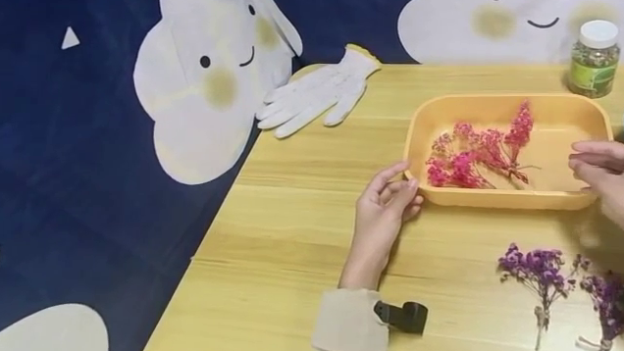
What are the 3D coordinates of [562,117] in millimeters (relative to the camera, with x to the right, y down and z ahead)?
(325, -79, 551)

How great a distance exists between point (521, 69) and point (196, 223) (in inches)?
20.48

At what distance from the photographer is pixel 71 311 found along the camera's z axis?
1.728 feet

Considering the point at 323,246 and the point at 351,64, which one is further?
the point at 351,64

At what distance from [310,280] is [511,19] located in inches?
18.97

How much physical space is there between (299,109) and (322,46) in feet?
0.412

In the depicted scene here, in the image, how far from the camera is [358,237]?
1.669 feet

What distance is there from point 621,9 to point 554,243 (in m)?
0.377

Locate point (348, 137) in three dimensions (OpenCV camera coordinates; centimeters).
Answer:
(5.2, -6.2, 68.4)

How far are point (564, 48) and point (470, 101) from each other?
7.22 inches

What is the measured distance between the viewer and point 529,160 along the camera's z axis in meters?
0.544

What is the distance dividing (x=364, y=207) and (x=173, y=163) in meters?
0.257

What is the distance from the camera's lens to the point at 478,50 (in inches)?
26.50

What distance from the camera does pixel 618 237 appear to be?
464 millimetres

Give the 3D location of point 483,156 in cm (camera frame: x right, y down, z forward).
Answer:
(21.6, -2.3, 56.6)

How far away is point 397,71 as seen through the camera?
730 mm

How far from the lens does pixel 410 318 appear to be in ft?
1.617

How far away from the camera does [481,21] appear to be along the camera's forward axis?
630 mm

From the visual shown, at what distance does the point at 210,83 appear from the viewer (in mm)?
673
